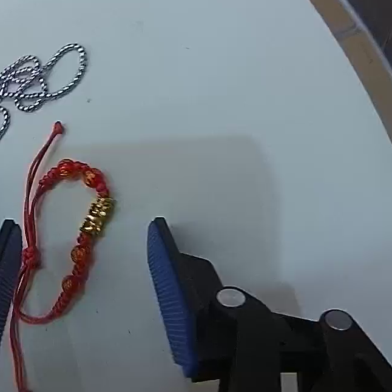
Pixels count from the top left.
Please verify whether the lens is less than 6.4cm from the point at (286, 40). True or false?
False.
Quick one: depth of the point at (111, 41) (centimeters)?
14.8cm.
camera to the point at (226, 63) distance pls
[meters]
0.141m.
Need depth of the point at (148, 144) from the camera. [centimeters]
14.0cm.
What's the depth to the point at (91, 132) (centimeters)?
14.3cm.
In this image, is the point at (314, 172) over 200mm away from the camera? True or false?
False.
